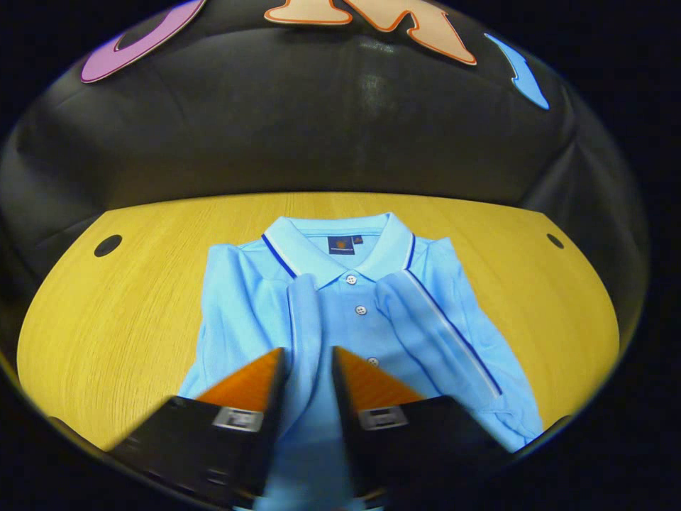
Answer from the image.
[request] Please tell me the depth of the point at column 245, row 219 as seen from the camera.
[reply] about 10 inches
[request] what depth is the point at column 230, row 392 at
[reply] about 3 inches
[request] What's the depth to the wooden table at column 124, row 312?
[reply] about 5 inches
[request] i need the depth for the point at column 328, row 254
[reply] about 8 inches
